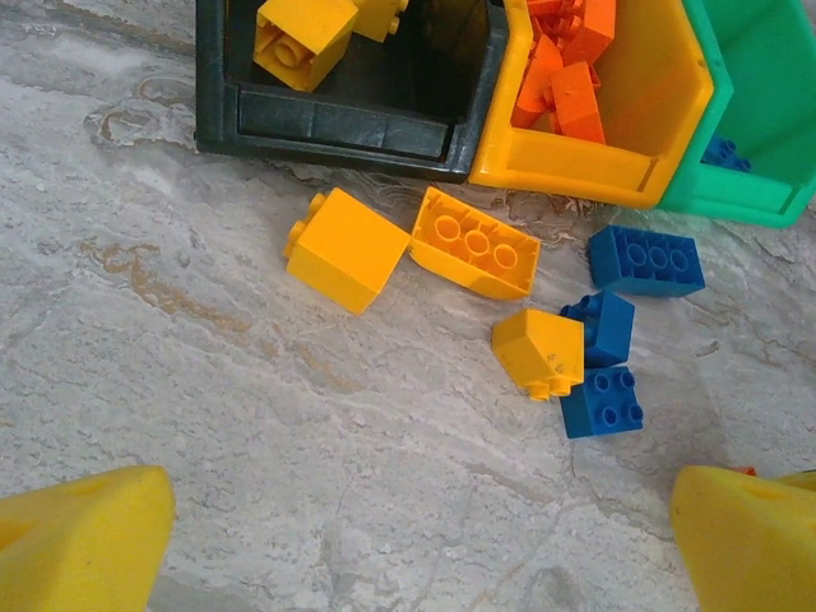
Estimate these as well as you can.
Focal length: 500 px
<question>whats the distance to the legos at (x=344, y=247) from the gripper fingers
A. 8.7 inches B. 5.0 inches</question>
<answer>B</answer>
